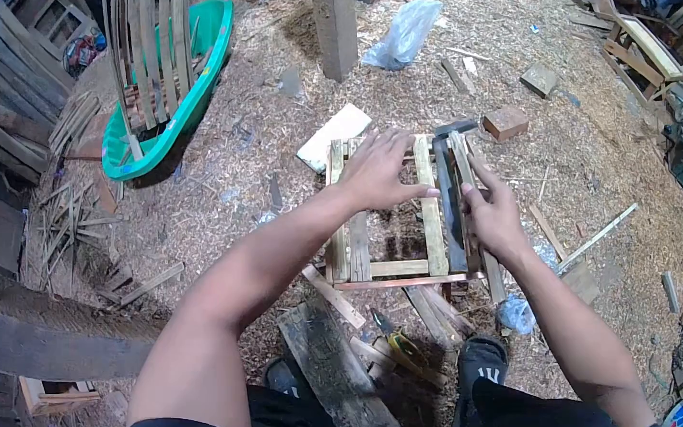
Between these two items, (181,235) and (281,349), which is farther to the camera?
(181,235)

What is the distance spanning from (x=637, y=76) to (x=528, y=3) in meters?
0.63

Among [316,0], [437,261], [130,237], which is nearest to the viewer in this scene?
[437,261]

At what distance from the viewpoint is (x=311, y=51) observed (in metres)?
0.80

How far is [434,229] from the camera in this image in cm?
41.8

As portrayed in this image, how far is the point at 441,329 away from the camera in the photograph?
56.8 centimetres

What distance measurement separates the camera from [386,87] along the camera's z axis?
0.77 meters

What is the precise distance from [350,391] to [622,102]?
4.484 ft

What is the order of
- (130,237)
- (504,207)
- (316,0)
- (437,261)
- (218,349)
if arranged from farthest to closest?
(130,237) > (316,0) > (437,261) > (504,207) > (218,349)

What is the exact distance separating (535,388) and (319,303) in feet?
1.81

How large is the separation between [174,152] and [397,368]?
80.1 cm

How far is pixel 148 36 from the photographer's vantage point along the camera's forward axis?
47.5cm

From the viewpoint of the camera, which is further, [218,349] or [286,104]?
[286,104]

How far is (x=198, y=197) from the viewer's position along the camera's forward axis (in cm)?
73.4

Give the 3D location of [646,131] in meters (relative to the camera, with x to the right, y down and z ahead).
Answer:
(1.112, -0.335, 0.613)

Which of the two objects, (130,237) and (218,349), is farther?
(130,237)

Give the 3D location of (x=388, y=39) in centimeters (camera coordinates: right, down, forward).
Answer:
(10.9, -47.1, 68.9)

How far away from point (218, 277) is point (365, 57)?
0.73 meters

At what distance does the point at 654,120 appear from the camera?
61.4cm

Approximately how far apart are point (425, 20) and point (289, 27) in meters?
0.48

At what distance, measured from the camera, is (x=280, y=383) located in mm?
556

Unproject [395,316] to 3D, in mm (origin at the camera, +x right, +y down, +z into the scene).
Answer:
(111, 223, 602)

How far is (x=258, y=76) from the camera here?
81.7 centimetres
